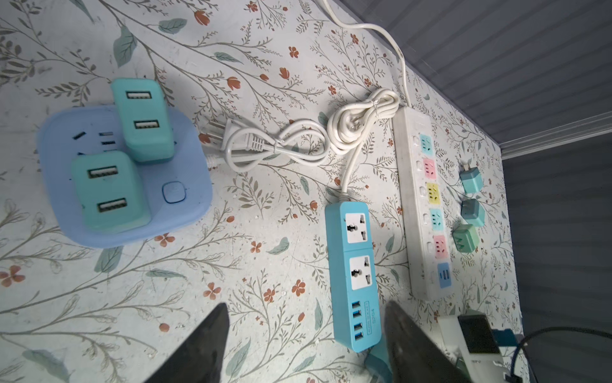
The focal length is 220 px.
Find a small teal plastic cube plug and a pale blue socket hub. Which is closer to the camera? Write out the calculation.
Small teal plastic cube plug: at (472, 210), depth ≈ 45.6 cm
Pale blue socket hub: at (77, 132), depth ≈ 14.8 cm
Depths: 14.8 < 45.6
Answer: pale blue socket hub
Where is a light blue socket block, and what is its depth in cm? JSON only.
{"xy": [149, 142], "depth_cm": 13.4}
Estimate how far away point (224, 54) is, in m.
0.249
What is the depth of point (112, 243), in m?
0.152
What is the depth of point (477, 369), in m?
0.203
